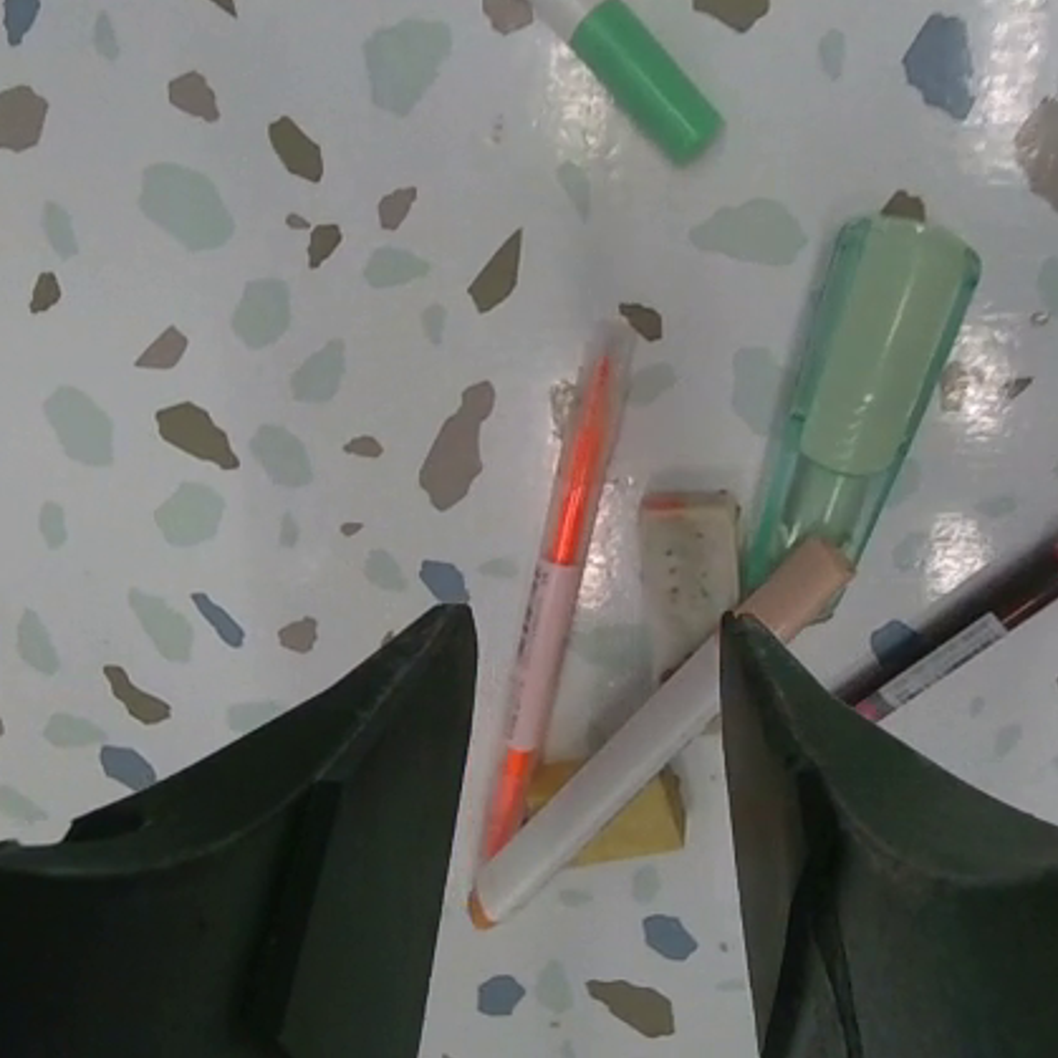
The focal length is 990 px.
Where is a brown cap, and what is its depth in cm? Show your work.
Position in the image: (816, 569)
Opposite edges: (776, 571), (820, 612)
Size in the image = √((820 − 776)² + (612 − 571)²) = 60 px
True size ≈ 1.2 cm
Distance = focal length × true size / size in the image = 990 × 1.2 / 60 = 19.8 cm
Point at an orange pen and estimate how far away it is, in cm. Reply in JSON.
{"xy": [602, 382], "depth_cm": 20.3}
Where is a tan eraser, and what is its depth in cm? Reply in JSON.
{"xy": [647, 829], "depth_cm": 22.6}
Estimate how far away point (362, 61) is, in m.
0.19
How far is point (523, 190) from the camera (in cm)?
19.6
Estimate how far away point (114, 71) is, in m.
0.20
